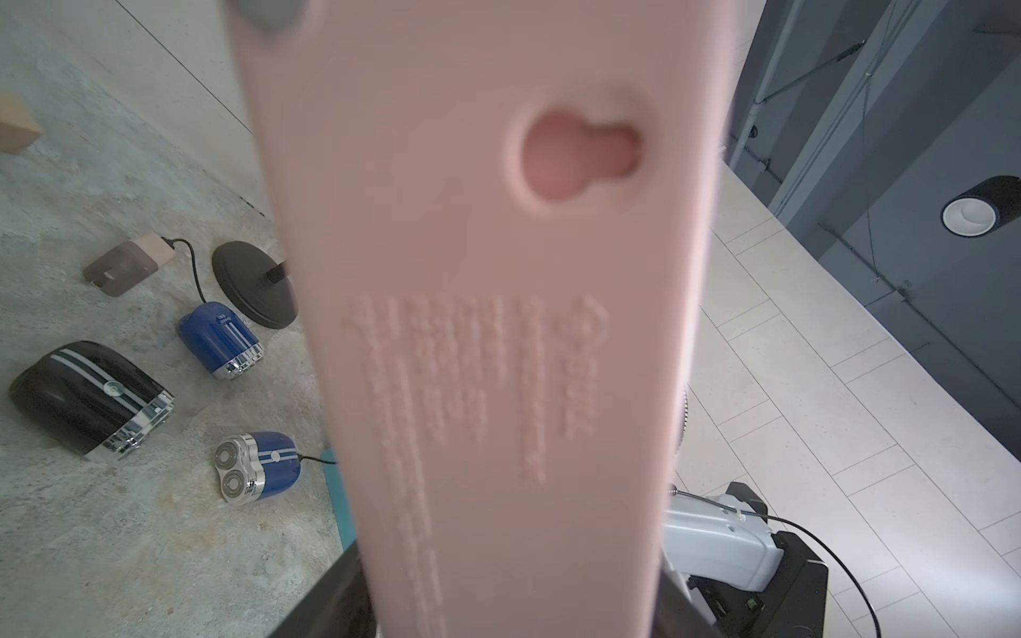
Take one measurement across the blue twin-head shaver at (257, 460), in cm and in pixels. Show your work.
Actual size ~ 5.4 cm
Edges: (250, 433), (267, 497)
Apparent size = sqrt((267 - 250)**2 + (497 - 433)**2) = 66 px
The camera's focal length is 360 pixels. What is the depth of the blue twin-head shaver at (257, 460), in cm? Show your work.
Distance = focal length * actual size / apparent size = 360 * 5.4 / 66 = 29.5 cm
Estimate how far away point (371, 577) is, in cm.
6.2
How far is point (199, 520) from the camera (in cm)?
25.9
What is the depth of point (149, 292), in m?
0.30
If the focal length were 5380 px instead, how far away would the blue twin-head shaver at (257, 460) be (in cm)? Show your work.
Distance = focal length * actual size / apparent size = 5380 * 5.4 / 66 = 440.2 cm
